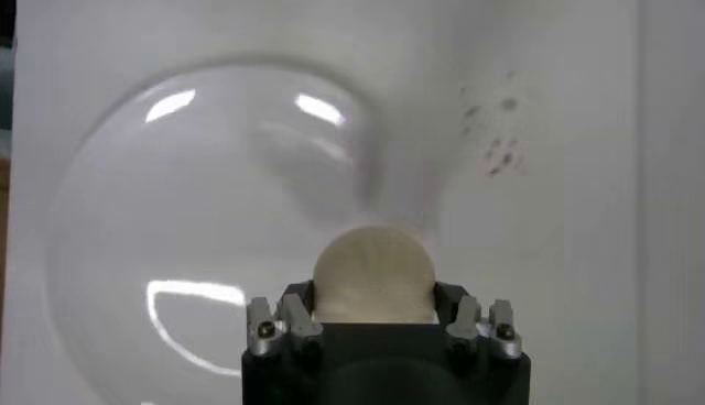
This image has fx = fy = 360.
- Can you estimate how far the spot at x=154, y=328 is from the spot at x=563, y=92 (millimetres)? Just the number.
= 451
- Could you estimate how far the spot at x=154, y=328 is from the camera (millimetres)? Just the number.
= 311
- What's the range from the camera to the spot at x=336, y=126 (millimetres)? Just the number.
= 325
